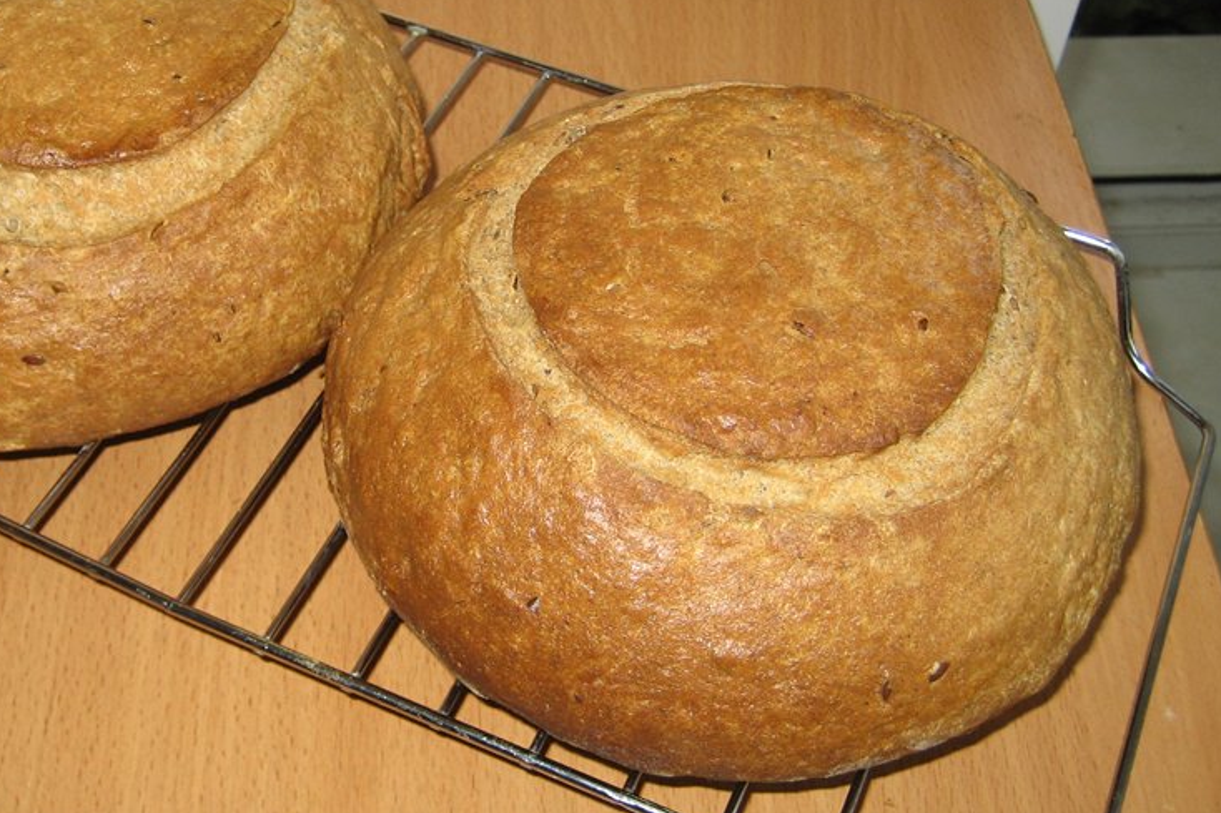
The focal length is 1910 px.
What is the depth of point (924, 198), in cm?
57.4
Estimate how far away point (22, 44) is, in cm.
59.2
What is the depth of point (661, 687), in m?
0.539
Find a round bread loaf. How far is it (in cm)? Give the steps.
Location: (737, 431)
Edges: (331, 378), (1136, 491)
Size in the image = √((1136 - 331)² + (491 - 378)²) = 813 px
Physical size ≈ 23.3 cm
Distance = focal length · physical size / size in the image = 1910 · 23.3 / 813 = 54.7 cm
